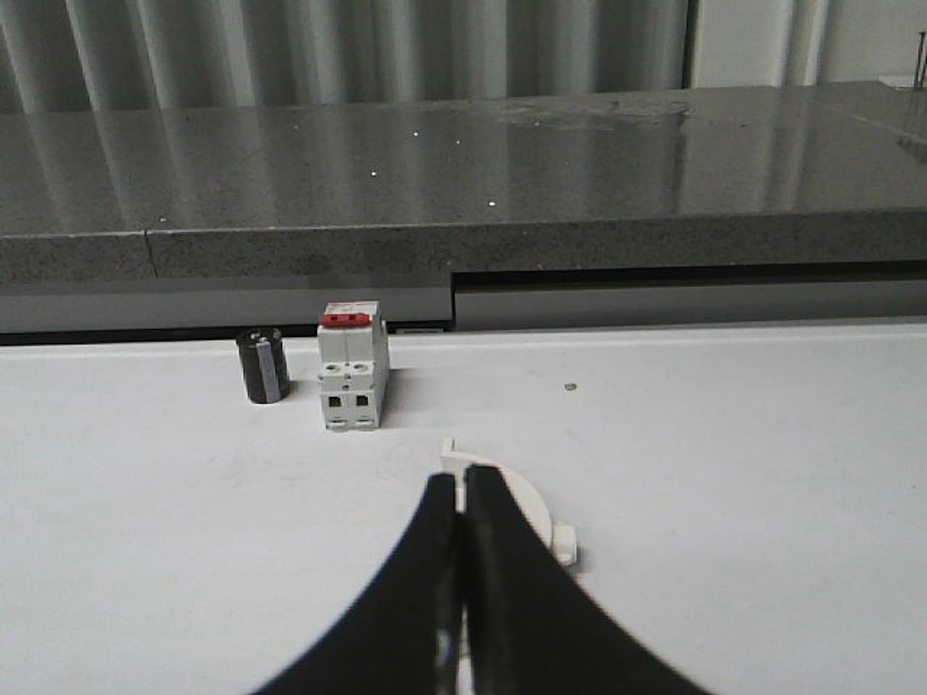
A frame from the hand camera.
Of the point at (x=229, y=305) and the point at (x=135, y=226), the point at (x=135, y=226) is higher.
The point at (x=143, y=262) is 74 mm above the work surface.
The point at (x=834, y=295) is 21 mm above the work surface.
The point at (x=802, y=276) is 34 mm above the work surface.
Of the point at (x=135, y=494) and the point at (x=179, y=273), the point at (x=179, y=273) is higher.
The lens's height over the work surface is 264 mm.
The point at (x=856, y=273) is 35 mm above the work surface.
